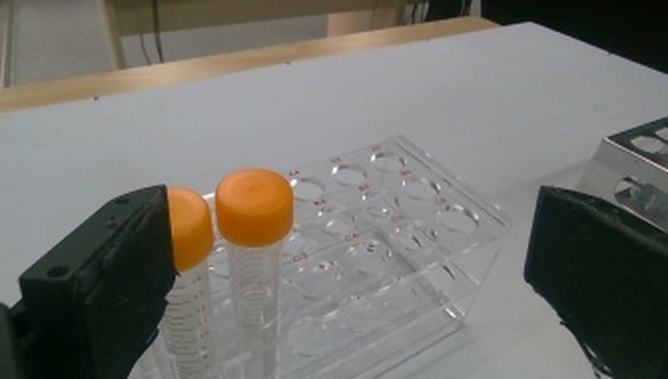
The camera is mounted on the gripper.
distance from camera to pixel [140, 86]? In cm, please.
Around 45.3 cm.
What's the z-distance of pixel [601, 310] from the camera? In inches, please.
Around 2.7 in.
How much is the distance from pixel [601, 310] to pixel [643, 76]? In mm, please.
Around 570 mm.
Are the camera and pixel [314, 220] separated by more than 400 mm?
No.
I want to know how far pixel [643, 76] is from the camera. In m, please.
Around 0.523 m.
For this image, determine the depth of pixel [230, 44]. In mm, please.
Around 2252 mm.
